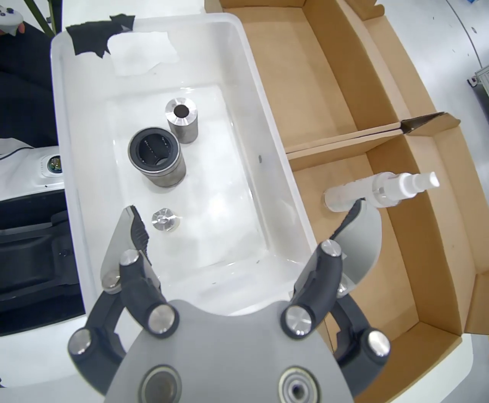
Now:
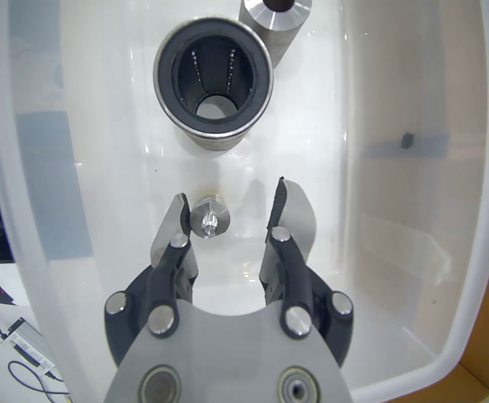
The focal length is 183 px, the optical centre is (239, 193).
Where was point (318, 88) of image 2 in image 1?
[222, 144]
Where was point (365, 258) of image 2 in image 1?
[275, 232]
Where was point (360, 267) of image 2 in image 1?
[276, 241]
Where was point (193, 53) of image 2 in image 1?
[145, 141]
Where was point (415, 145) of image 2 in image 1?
[263, 160]
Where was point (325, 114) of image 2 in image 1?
[230, 156]
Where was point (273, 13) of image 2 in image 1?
[182, 119]
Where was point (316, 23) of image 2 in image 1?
[214, 113]
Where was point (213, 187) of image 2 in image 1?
[170, 209]
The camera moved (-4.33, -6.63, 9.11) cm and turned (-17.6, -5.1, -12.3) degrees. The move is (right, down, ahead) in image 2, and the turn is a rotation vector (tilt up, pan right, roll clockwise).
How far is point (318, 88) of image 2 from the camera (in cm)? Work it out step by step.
Match in image 1: (222, 144)
Lens distortion: small
Without the rotation = (222, 144) rotated by (17.6, 5.1, 12.3) degrees = (256, 75)
Disparity in x = 256 - 318 = -62 px
Pixels from centre = 256 - 239 = 17 px
Depth = (focal length * move right - pixels from centre * move ahead) / disparity = (183 * (-4.33) - 17 * 9.11) / (-62) = (-792.39 - 154.87) / (-62) = -947.26 / (-62) = 15.3 cm
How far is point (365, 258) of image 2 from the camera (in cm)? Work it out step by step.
Match in image 1: (275, 232)
Lens distortion: too large to triangulate
Depth by eye: about 14.9 cm
